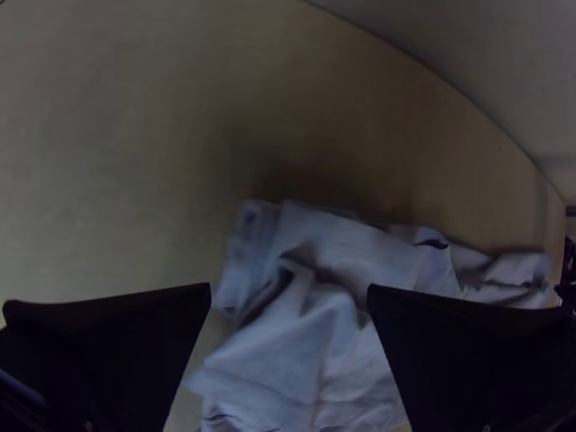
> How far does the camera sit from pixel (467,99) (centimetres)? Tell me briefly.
The z-distance from the camera to pixel (467,99) is 26.8 centimeters.
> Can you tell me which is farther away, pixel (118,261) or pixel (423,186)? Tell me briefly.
Comparing how far pixel (118,261) and pixel (423,186) are from the camera, the farther is pixel (423,186).
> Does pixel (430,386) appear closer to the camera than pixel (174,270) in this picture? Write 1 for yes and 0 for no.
1
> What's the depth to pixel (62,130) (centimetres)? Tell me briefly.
Pixel (62,130) is at a depth of 11.6 centimeters.
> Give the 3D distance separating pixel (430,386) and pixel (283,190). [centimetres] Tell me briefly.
distance from pixel (430,386) to pixel (283,190) is roughly 13.4 centimeters
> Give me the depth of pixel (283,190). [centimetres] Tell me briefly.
Along the camera's viewing axis, pixel (283,190) is 16.9 centimeters out.
